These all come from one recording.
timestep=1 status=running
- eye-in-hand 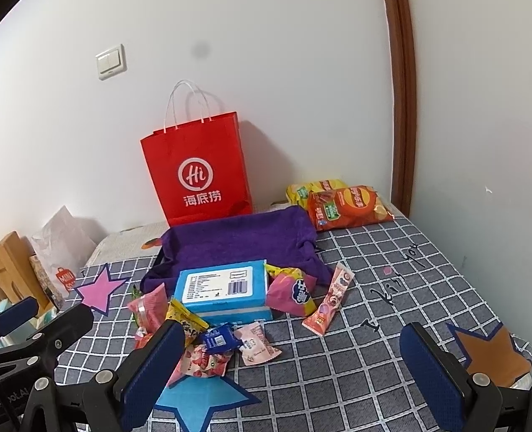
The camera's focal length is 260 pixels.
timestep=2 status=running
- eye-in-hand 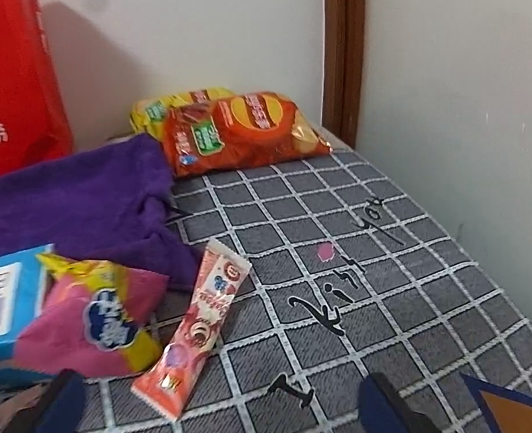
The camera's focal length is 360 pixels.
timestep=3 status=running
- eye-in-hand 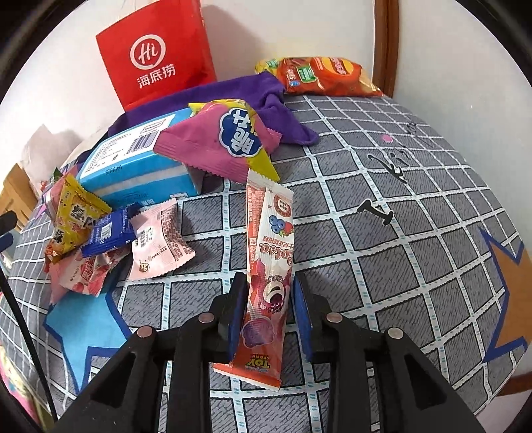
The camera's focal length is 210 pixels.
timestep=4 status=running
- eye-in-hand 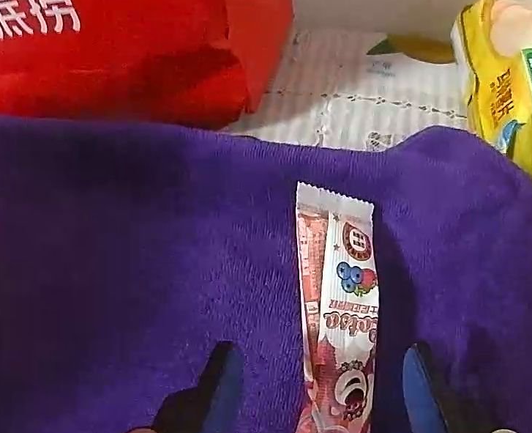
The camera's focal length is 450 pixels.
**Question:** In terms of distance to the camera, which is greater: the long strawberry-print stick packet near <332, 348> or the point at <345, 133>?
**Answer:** point at <345, 133>

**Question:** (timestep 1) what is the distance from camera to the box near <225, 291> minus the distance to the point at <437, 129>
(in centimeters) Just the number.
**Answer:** -16.9

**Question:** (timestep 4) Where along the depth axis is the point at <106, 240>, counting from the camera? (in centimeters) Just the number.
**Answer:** 20.0

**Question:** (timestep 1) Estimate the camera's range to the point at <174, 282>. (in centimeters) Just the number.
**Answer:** 45.7

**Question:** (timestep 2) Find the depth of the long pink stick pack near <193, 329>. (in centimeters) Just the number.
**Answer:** 21.4

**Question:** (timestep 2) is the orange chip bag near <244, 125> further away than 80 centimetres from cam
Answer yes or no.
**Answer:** No.

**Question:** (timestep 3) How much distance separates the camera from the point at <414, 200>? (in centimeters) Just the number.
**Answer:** 15.0

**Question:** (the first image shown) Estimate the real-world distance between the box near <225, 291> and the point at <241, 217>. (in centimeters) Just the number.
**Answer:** 27.0

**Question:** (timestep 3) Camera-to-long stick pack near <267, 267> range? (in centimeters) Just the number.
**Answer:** 10.2

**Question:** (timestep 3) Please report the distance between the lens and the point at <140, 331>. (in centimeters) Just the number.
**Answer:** 6.2

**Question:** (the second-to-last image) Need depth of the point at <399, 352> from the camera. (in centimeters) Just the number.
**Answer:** 5.1

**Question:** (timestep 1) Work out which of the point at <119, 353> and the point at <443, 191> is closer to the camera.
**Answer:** point at <119, 353>

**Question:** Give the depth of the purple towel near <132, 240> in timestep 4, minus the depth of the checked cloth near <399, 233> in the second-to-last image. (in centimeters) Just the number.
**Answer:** 6.6

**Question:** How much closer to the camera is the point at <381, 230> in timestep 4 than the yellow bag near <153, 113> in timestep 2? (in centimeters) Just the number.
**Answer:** 28.7

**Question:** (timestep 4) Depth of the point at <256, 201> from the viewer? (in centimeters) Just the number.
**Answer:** 18.2

